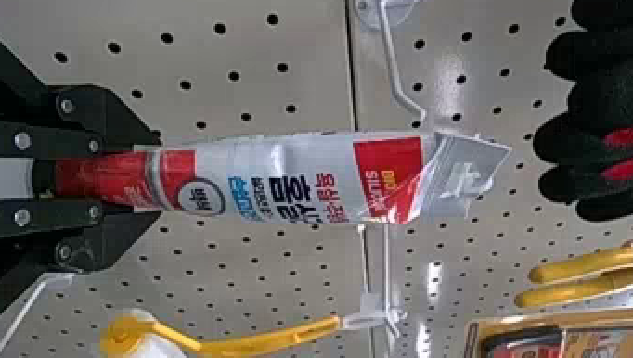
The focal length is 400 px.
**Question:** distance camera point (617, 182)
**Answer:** 15.7 cm

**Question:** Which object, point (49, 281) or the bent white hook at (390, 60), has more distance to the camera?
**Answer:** point (49, 281)

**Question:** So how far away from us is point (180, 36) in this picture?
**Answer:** 21.6 cm

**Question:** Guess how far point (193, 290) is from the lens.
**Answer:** 37.0 cm

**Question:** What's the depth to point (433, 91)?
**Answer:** 25.8 cm

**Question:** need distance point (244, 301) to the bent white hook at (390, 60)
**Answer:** 29.8 cm

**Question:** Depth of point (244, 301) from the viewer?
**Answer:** 39.2 cm

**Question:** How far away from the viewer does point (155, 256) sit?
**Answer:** 33.2 cm

